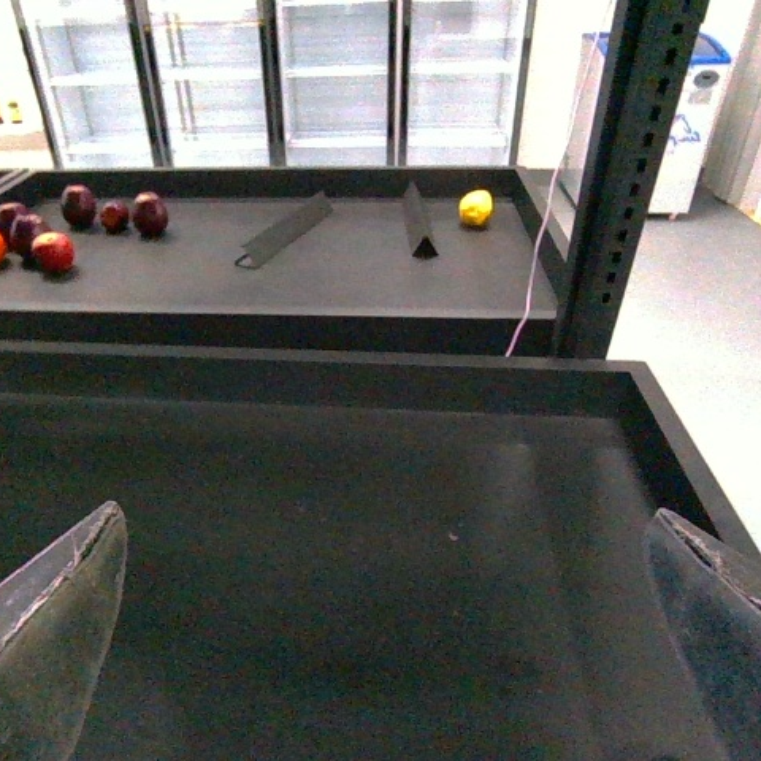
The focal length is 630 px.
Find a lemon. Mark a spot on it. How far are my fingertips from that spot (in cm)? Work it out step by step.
Where the fingertips would meet: pixel (383, 529), depth: about 10.0 cm
Lemon: pixel (476, 208), depth: about 132.8 cm
Ahead = object depth - fingertip depth = 132.8 - 10.0 = 122.8 cm
Right of the fingertips: about 29.3 cm
Down from the fingertips: about -40.1 cm
Straight-line distance = sqrt(ahead^2 + right^2 + down^2) = sqrt(122.8^2 + 29.3^2 + (-40.1)^2) = 132.5 cm
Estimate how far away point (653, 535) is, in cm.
10.0
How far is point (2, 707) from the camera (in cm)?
6.9
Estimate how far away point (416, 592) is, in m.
0.58
